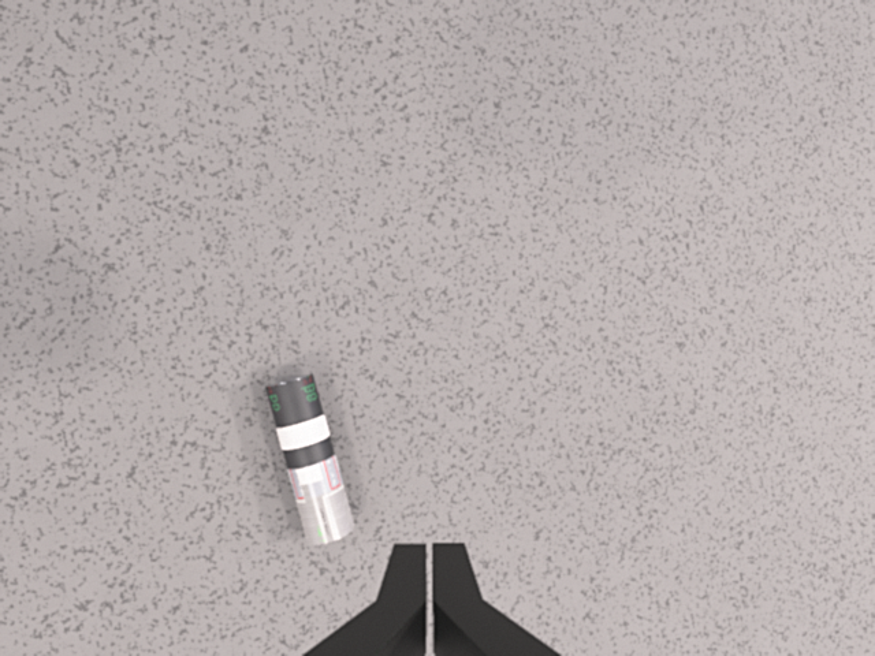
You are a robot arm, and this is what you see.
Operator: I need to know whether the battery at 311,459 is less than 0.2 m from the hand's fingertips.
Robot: Yes.
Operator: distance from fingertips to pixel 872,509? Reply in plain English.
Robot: It's 0.349 m.
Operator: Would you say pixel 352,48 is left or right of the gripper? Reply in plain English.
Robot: I'd say left.
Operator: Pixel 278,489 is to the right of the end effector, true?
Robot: No.
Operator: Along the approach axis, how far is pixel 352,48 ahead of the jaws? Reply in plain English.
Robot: Pixel 352,48 is 0.193 m ahead.
